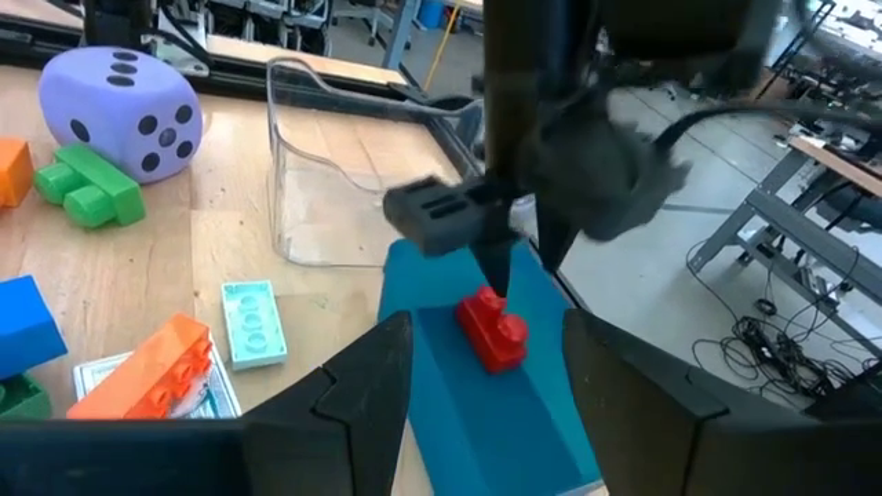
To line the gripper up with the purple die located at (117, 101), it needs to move 24 centimeters to the left.
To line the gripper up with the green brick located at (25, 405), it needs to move 20 centimeters to the left.
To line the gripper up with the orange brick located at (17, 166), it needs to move 30 centimeters to the left.
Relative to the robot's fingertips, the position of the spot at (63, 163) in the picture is higher.
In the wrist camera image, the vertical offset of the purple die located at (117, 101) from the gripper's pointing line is 5 centimeters up.
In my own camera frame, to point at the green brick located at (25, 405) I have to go down.
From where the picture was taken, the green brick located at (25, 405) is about 20 centimeters away.
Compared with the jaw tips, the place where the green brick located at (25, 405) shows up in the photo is lower.
